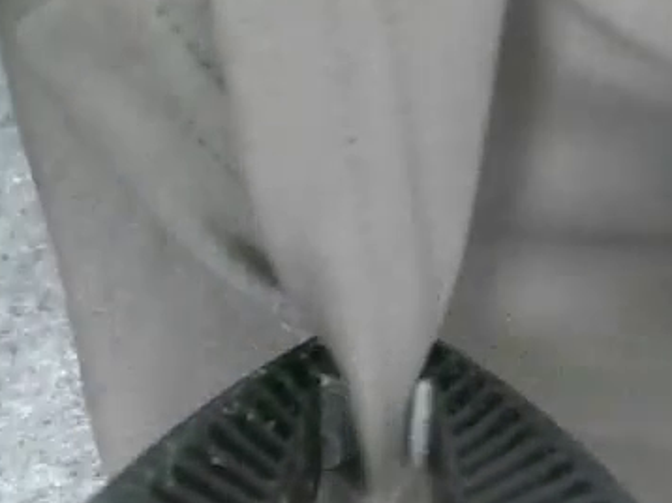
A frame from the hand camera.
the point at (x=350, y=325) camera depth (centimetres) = 12.7
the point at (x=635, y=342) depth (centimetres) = 14.8
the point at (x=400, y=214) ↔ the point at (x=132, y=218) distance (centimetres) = 4.2
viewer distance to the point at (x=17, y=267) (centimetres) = 14.3
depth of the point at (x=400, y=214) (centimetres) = 12.4
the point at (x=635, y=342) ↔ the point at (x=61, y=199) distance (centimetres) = 10.0
